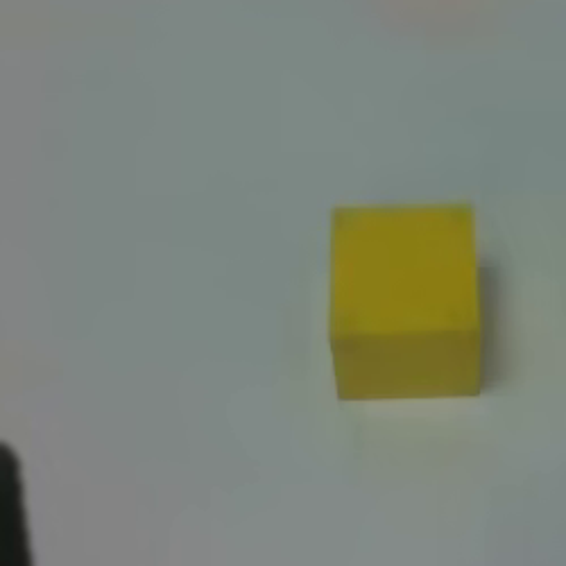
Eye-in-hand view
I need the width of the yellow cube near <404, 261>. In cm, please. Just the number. 4.0
